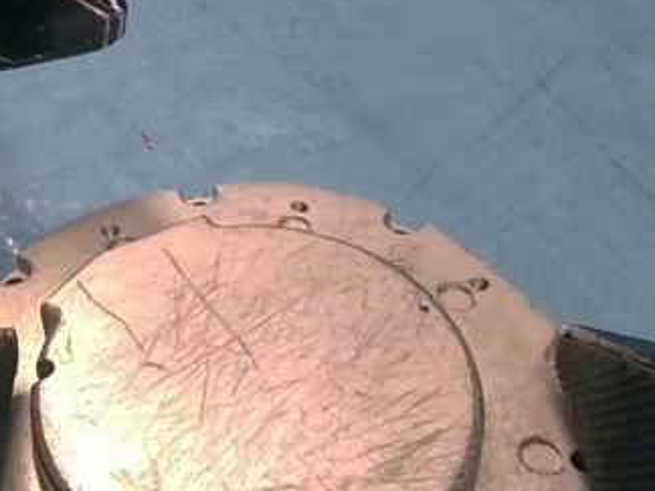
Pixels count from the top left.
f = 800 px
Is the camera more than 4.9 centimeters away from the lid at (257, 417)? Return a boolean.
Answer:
true
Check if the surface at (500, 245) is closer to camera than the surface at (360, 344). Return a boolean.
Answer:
false
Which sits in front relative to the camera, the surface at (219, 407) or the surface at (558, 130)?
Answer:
That's the surface at (219, 407).
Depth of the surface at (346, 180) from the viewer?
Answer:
It's about 21 centimeters away.
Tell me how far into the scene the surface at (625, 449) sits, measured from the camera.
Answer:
That's 9 centimeters.
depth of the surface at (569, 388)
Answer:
About 10 centimeters from the camera.
